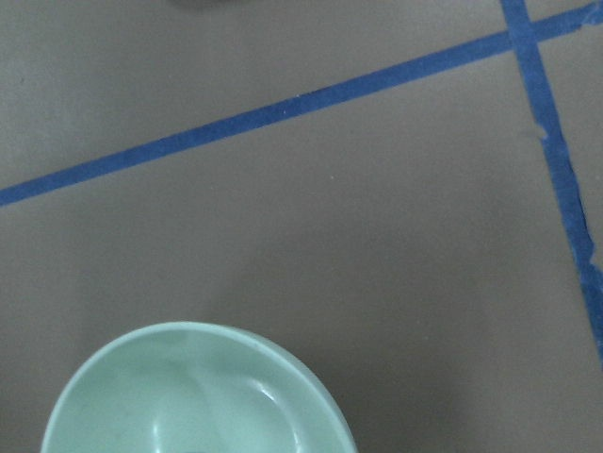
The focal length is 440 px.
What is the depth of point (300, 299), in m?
0.216
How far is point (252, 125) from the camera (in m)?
0.226
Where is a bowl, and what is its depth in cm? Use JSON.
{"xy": [172, 387], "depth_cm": 21.2}
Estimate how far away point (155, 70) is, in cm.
24.0
